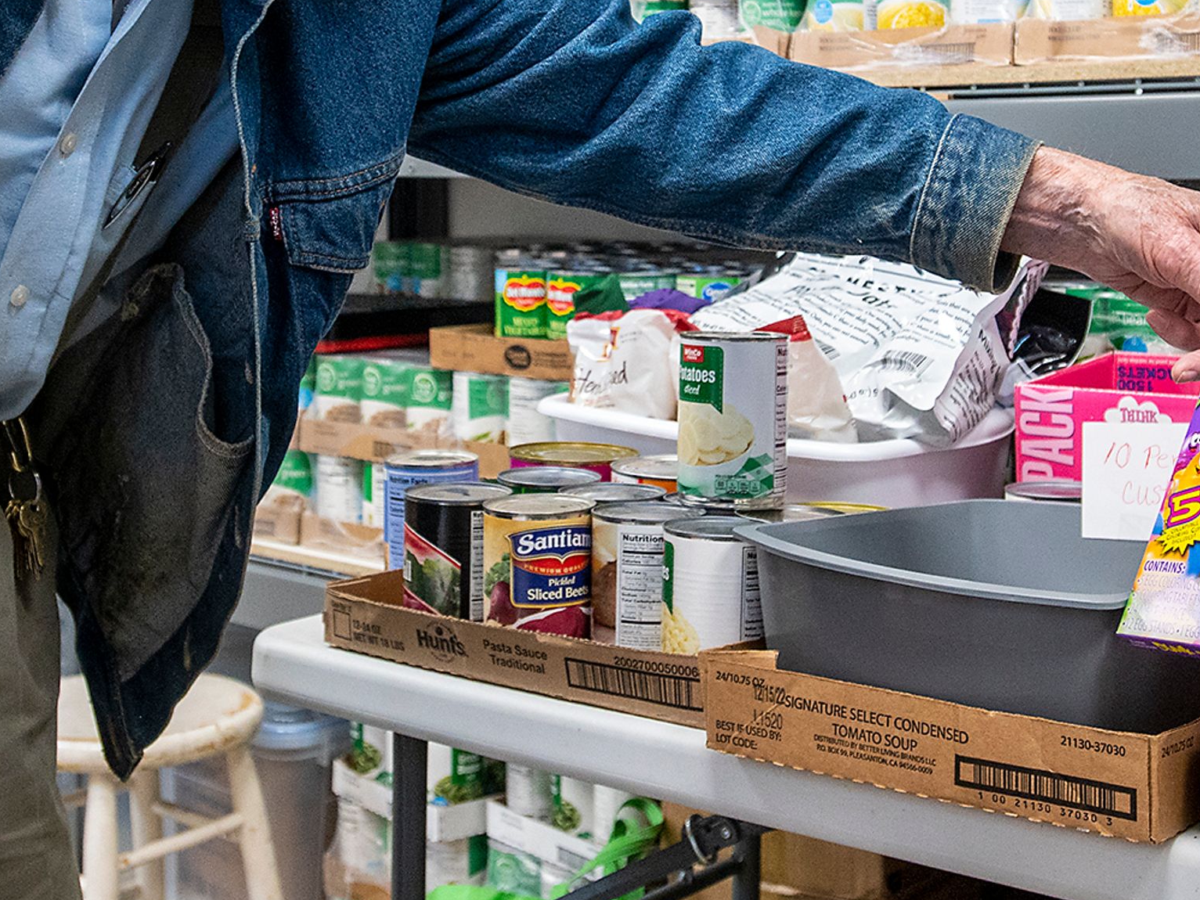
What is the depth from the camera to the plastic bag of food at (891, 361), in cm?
148.5
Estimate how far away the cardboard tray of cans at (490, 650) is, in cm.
120.3
